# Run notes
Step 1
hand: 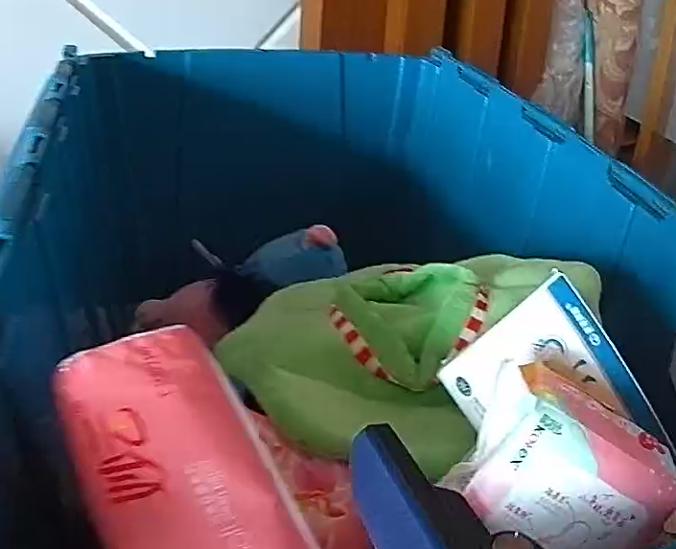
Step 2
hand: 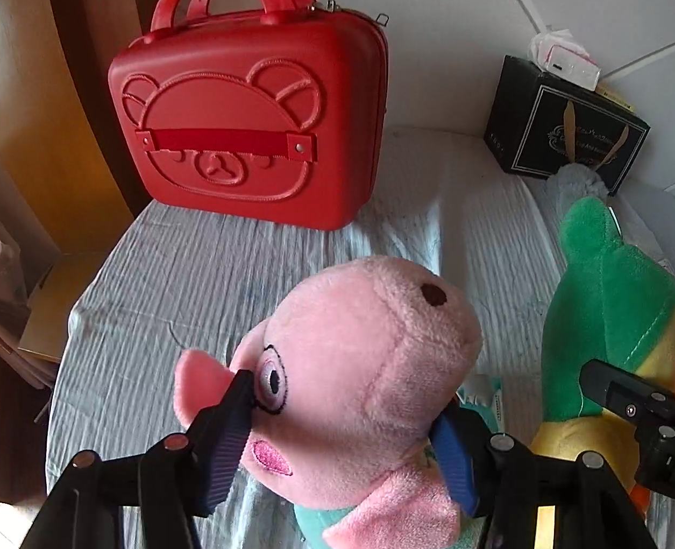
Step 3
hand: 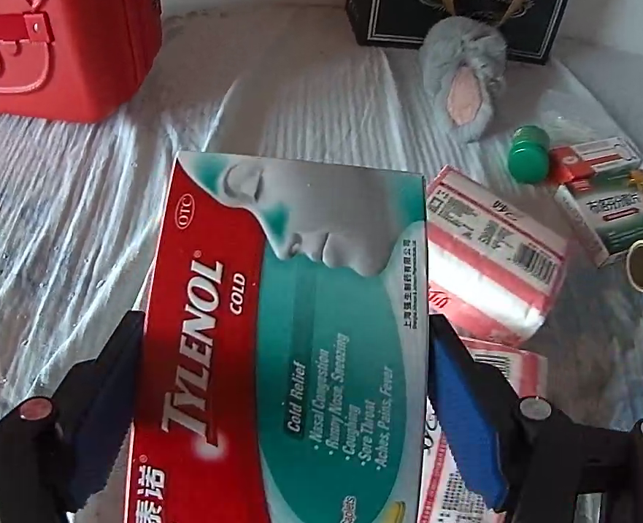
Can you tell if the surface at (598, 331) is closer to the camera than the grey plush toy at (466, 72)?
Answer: yes
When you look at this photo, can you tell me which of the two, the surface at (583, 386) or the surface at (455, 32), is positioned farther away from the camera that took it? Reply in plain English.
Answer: The surface at (455, 32) is farther.
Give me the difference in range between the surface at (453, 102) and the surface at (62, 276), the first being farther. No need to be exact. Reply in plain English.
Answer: About 4 inches.
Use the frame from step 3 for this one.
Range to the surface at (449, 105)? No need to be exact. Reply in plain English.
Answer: Somewhere near 16 inches.
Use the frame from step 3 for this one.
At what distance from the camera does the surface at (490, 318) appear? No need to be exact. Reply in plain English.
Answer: Roughly 11 inches from the viewpoint.
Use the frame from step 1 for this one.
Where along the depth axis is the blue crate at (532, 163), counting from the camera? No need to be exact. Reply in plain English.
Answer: The blue crate at (532, 163) sits about 18 inches away.
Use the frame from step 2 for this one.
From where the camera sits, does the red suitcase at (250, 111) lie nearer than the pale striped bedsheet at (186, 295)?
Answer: yes
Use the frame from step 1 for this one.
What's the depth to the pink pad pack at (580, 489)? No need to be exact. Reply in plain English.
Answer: That's 7 inches.
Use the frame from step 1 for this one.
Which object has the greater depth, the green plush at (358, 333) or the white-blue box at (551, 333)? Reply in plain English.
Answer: The green plush, it's more distant.
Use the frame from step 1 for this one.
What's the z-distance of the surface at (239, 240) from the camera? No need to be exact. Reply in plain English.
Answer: Its depth is about 26 inches.
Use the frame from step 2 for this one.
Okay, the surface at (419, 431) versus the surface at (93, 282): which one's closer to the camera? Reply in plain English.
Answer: Closer: the surface at (419, 431)
